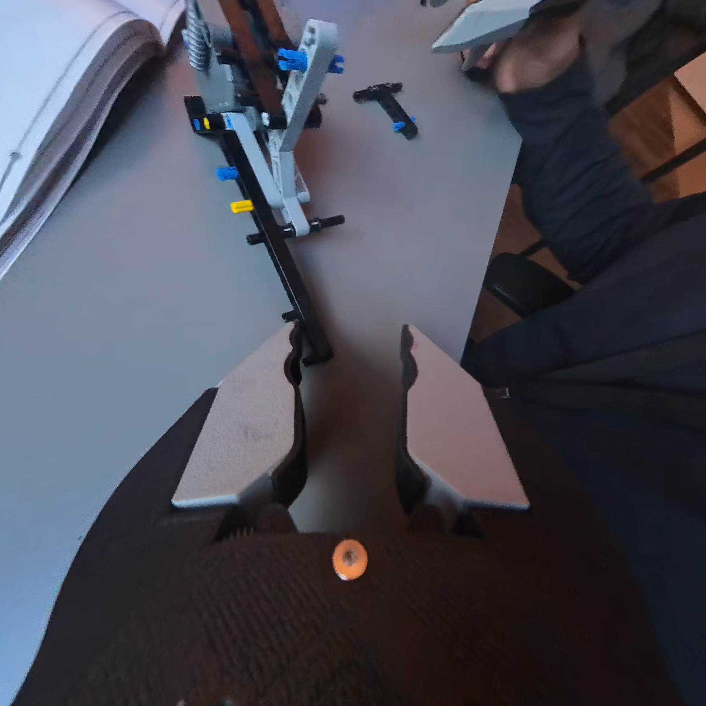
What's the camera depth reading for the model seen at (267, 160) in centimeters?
14.6 centimetres.
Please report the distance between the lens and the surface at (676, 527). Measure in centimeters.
14.4 centimetres.
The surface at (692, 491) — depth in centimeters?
14.8 centimetres.
